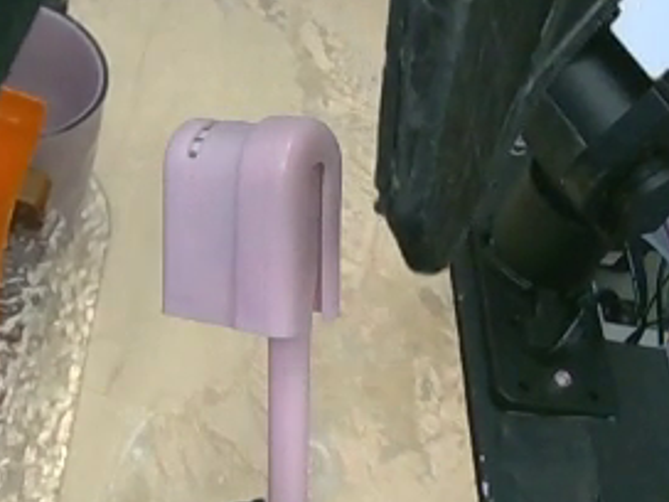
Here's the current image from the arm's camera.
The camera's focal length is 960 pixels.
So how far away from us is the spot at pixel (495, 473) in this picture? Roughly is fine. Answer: Looks like 0.46 meters.
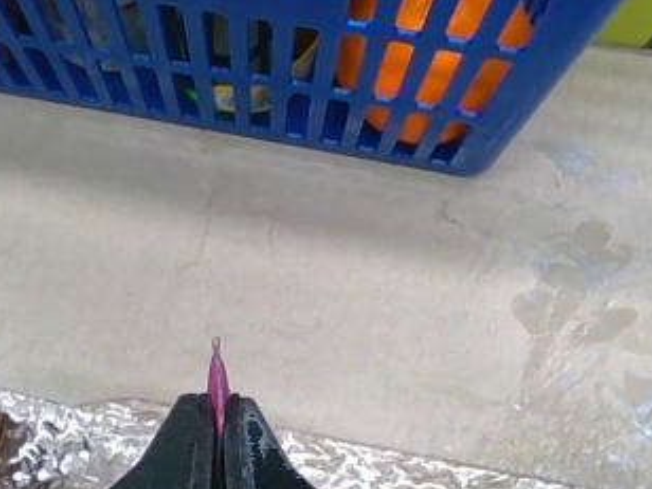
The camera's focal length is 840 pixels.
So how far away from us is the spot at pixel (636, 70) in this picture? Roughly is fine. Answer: Looks like 0.39 meters.
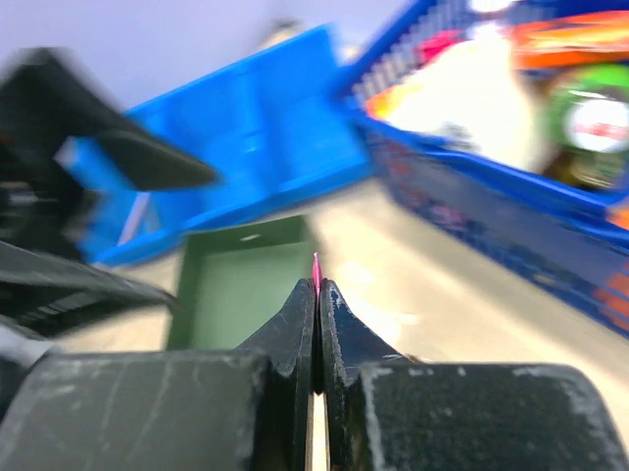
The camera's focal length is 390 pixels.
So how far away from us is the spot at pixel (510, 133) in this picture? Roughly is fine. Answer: Looks like 0.31 meters.
